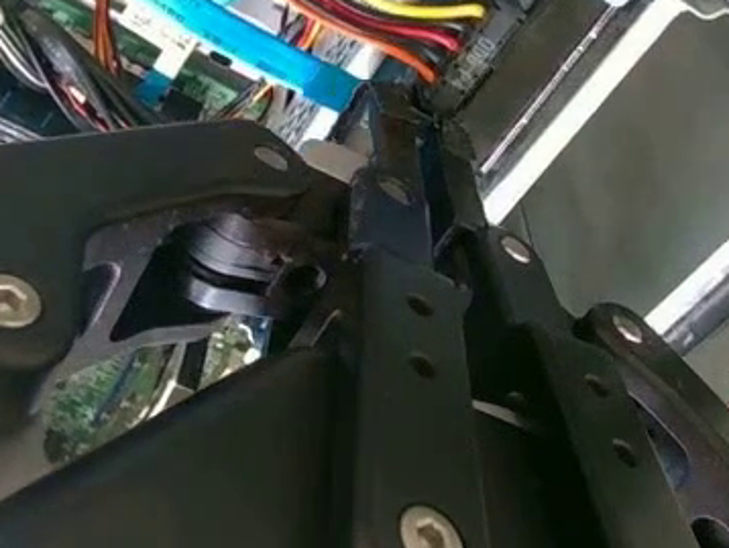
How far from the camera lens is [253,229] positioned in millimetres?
107

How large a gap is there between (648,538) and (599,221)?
6.98 inches

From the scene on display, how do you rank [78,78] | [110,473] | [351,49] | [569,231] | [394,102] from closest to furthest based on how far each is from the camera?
[110,473], [394,102], [351,49], [78,78], [569,231]

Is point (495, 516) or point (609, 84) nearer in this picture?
point (495, 516)

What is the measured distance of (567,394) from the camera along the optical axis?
91mm

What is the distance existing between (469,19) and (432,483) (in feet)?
0.307

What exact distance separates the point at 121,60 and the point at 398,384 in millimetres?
208

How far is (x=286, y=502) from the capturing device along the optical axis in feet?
0.231

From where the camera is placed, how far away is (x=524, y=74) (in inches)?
5.96

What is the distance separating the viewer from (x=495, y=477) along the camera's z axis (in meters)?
0.085

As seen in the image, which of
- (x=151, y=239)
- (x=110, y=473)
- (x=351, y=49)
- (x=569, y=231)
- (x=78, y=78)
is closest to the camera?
(x=110, y=473)

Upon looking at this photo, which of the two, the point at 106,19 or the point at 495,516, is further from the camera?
the point at 106,19

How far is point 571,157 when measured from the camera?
0.275m

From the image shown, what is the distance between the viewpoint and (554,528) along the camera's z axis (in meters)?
0.082

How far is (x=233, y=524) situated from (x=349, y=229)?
51 mm

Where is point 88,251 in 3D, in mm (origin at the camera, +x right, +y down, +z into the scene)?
(-28, -2, 83)

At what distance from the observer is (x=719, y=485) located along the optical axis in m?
0.103

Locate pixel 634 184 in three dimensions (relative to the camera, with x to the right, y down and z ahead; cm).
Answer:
(7.7, -2.6, 23.2)

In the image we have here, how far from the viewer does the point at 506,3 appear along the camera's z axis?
0.438ft

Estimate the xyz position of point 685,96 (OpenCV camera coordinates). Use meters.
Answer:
(0.090, -0.050, 0.223)

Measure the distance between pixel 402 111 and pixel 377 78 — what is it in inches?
0.61

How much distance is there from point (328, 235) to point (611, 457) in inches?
1.92

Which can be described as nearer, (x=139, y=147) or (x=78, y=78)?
(x=139, y=147)
